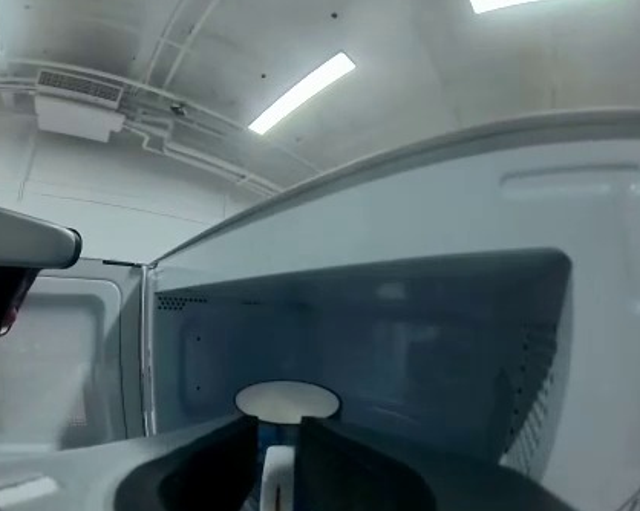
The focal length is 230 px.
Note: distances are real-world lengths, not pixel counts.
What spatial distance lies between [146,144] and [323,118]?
2.584 metres

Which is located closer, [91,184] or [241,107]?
[91,184]

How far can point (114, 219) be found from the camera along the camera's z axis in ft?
7.289

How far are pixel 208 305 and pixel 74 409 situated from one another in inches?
8.24

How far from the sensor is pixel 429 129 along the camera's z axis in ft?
12.171

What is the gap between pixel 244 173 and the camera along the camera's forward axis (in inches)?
123.78

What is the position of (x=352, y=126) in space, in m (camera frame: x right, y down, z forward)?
(0.584, -2.136, 3.757)

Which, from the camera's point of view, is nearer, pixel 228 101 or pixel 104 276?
pixel 104 276

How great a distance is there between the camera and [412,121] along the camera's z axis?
11.748 ft

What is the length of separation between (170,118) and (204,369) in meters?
3.281

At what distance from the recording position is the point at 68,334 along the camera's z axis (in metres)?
0.141

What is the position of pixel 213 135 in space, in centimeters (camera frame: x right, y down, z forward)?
(-139.9, -174.2, 293.2)

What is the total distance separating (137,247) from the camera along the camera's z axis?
7.856 feet

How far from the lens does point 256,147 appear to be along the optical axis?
145.17 inches

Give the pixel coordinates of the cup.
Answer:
[288, 404]

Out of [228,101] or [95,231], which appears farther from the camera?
[228,101]

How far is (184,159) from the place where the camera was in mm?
2649

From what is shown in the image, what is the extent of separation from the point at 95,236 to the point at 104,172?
2.882ft
